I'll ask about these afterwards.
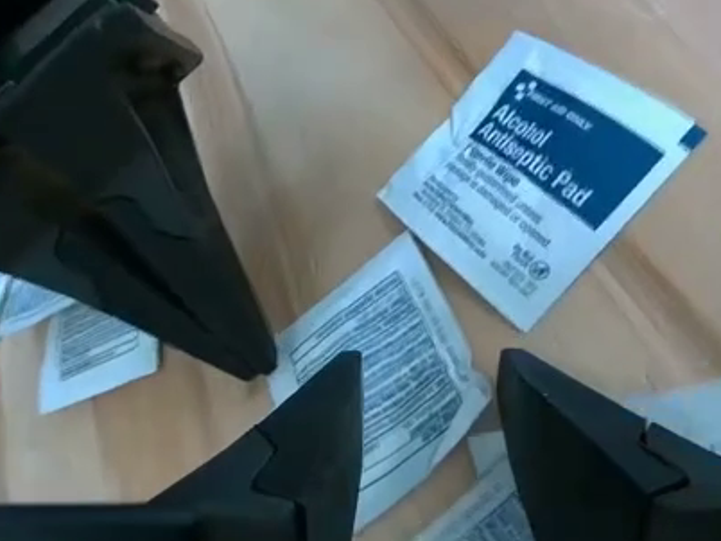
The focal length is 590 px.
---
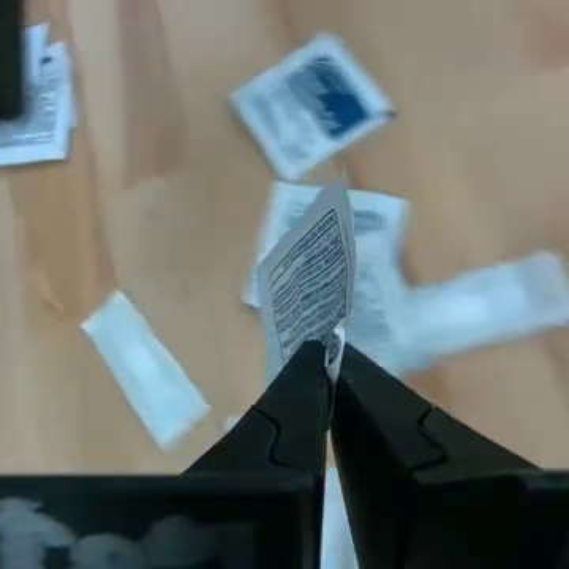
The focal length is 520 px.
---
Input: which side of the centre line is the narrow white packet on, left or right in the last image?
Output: left
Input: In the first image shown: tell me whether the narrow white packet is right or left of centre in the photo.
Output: right
